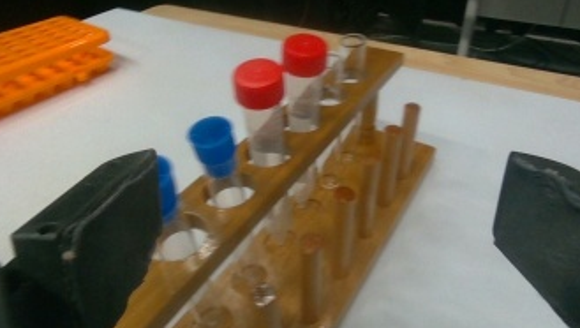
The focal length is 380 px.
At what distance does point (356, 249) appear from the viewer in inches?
8.73

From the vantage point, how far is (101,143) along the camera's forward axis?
1.139 ft

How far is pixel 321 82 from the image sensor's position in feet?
0.567

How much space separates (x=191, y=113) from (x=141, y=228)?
316mm

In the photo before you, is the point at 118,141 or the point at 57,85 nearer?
the point at 118,141

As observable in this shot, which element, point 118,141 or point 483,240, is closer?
point 483,240

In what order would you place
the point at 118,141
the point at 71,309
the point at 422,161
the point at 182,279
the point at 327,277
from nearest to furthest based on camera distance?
1. the point at 71,309
2. the point at 182,279
3. the point at 327,277
4. the point at 422,161
5. the point at 118,141

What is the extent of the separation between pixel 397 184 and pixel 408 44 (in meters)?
1.856

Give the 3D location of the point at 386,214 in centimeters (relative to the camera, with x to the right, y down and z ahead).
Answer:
(6.1, 3.1, 24.2)

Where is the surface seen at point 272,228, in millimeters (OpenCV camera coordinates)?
(-10, 37, 224)

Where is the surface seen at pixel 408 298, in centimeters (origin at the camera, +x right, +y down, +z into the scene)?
(6.4, 7.3, 21.1)

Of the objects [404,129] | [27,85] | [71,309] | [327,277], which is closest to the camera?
[71,309]

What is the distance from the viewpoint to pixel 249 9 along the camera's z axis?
5.497 ft

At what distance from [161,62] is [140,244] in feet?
1.465

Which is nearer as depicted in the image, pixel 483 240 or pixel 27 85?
pixel 483 240

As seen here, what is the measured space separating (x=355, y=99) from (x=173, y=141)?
19.1 cm

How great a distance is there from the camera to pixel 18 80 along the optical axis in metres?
0.399

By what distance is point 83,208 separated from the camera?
63 millimetres

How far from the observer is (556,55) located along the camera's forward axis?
5.632 ft

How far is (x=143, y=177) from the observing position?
7.6 cm

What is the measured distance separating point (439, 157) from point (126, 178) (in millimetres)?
274

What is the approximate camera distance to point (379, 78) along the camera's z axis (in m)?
0.235

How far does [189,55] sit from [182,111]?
0.140 meters
